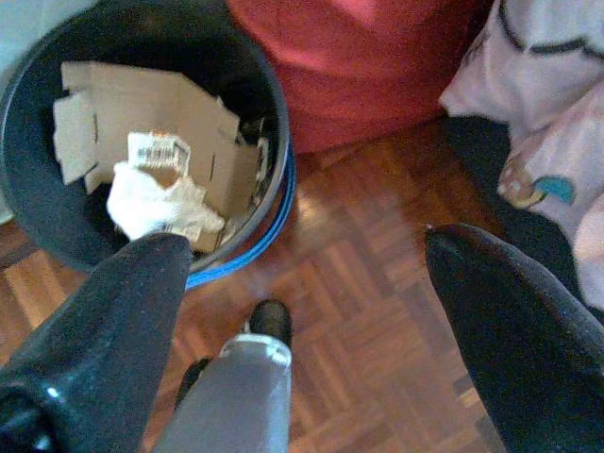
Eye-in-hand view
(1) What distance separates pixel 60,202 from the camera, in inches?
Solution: 17.4 inches
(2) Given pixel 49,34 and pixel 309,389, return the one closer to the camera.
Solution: pixel 49,34
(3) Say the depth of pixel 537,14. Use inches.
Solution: 12.8 inches
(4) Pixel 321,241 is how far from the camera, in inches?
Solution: 25.9 inches
